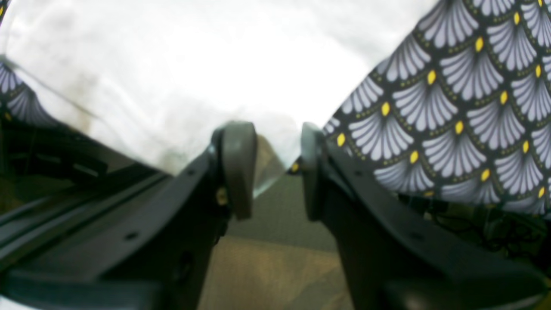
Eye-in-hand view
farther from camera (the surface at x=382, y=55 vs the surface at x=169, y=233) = the surface at x=382, y=55
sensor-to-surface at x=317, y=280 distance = 92.8 centimeters
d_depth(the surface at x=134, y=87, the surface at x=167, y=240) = 4.9 centimeters
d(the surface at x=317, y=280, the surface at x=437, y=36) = 98.9 centimeters
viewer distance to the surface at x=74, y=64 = 10.6 centimeters
